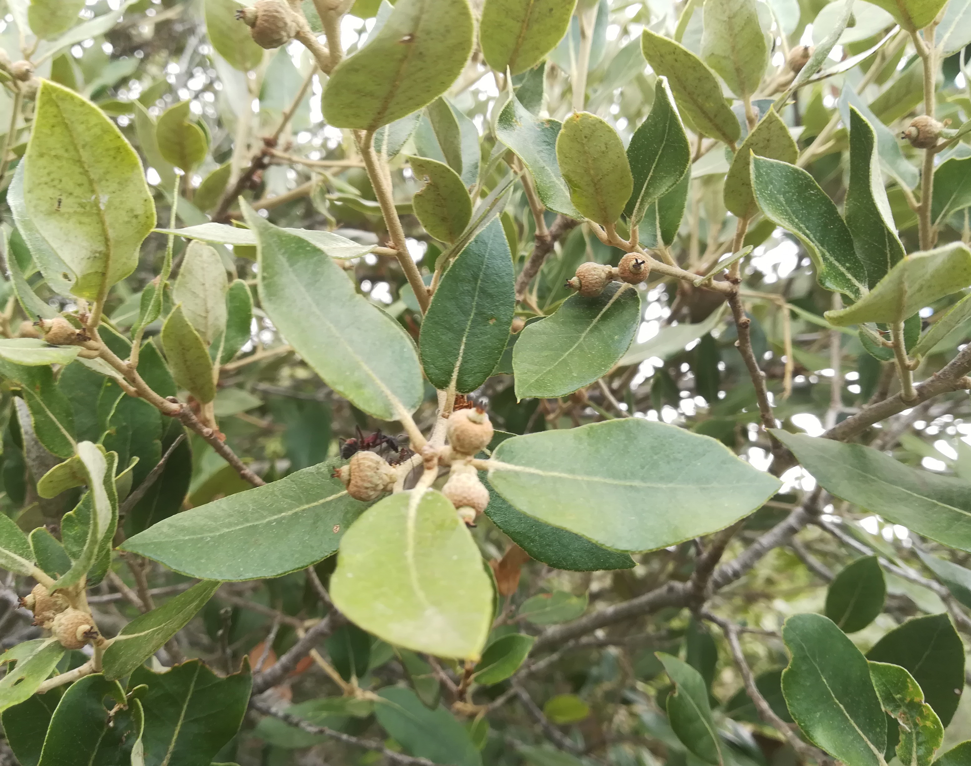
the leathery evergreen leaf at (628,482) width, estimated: 2.0 cm
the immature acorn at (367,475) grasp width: 0.8 cm
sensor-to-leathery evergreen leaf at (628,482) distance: 11.4 cm
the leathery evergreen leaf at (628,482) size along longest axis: 4.3 cm
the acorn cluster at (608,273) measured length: 1.7 cm
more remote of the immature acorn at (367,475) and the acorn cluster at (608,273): The acorn cluster
